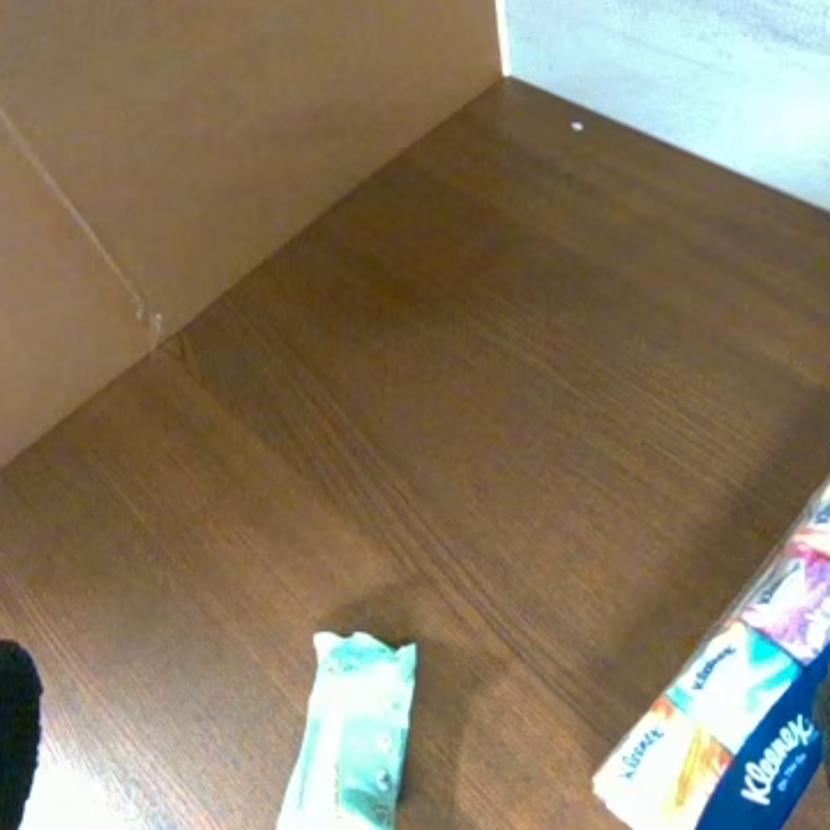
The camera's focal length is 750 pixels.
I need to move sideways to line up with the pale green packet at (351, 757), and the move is 5 centimetres to the left.
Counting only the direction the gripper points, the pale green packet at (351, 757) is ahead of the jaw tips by 20 centimetres.
